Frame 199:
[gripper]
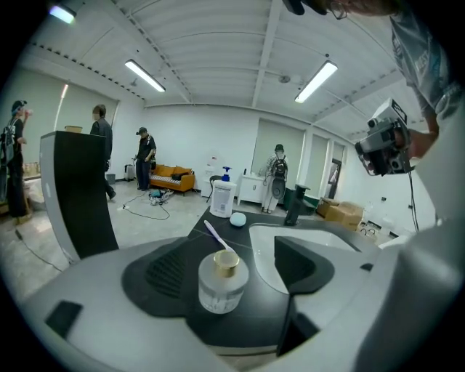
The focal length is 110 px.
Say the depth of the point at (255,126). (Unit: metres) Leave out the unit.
2.87
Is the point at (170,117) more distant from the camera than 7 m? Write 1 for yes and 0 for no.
0
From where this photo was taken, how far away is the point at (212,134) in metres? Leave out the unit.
2.92
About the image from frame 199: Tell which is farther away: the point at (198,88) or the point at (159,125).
point at (159,125)
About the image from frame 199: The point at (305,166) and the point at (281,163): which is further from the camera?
point at (305,166)
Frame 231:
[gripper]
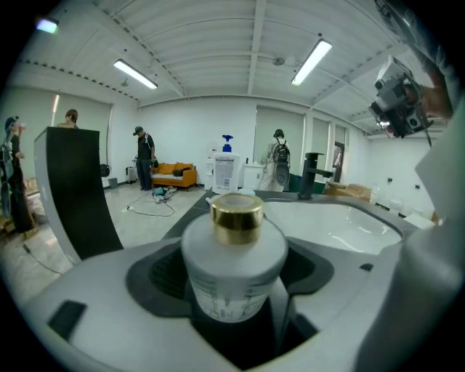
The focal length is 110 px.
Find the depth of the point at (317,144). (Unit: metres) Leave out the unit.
2.86
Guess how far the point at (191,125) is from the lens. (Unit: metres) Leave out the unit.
2.79
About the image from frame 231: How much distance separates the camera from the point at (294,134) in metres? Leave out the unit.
2.86
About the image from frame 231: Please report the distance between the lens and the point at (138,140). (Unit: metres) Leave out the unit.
2.04
